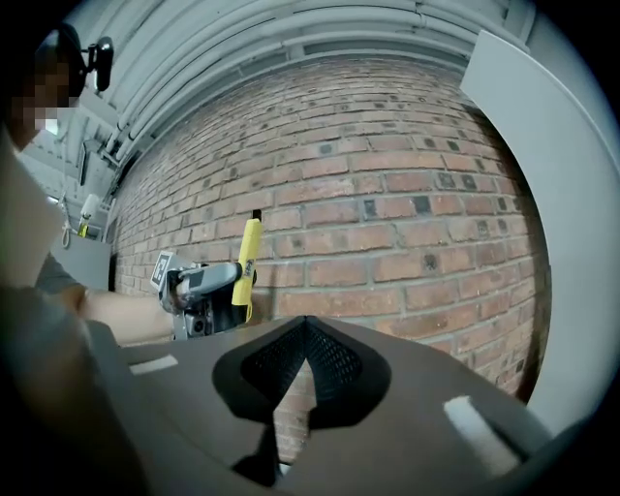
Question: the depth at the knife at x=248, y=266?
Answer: 19.0 centimetres

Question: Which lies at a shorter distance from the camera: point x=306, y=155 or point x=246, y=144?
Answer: point x=306, y=155

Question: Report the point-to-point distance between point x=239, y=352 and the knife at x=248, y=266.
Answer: 14.7 centimetres

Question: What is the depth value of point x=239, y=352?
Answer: 5.4 centimetres

